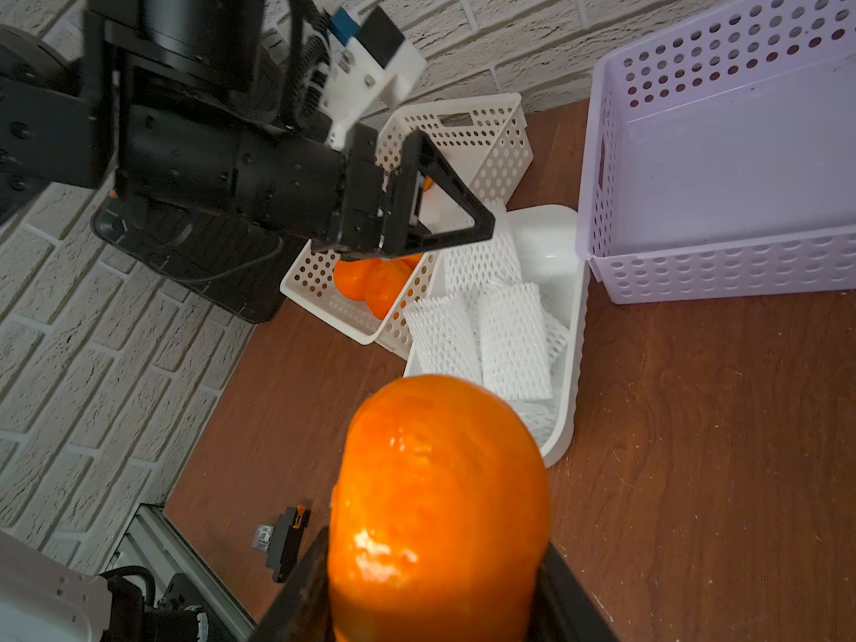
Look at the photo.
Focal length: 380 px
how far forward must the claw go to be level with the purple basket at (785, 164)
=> The purple basket at (785, 164): 11.5 inches.
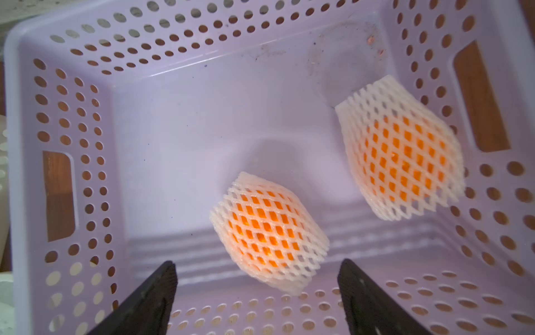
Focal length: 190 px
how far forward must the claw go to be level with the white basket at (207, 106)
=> The white basket at (207, 106): 5.7 inches.
